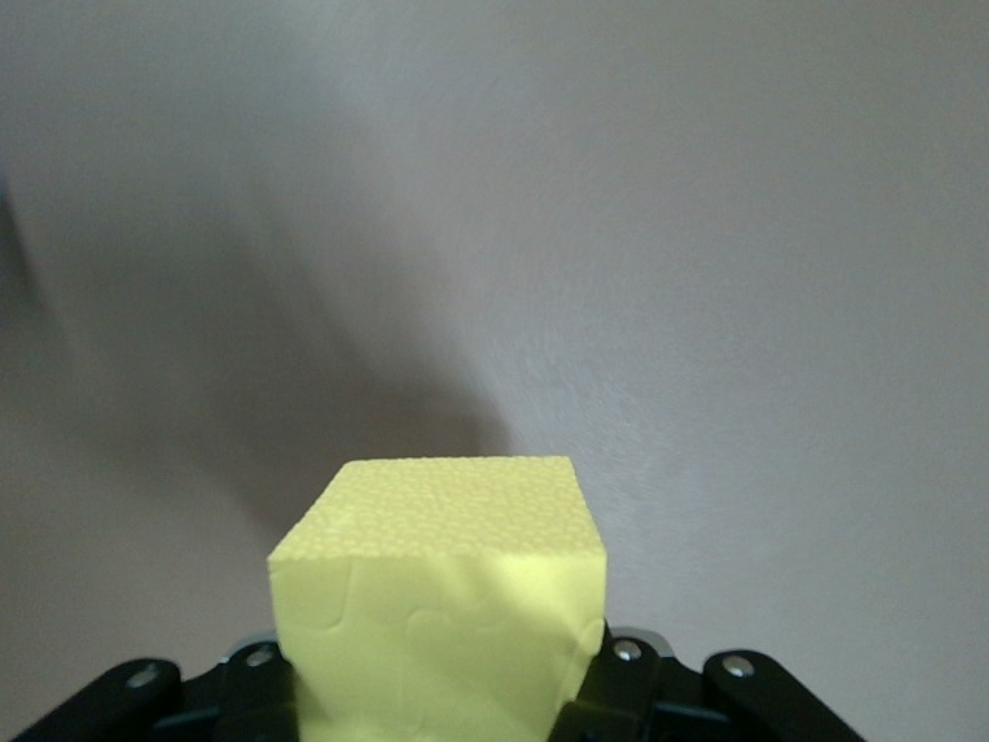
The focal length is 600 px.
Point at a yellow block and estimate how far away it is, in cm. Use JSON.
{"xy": [438, 586], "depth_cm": 10.2}
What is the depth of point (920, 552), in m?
0.23
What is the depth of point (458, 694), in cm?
10.8
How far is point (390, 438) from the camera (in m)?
0.20
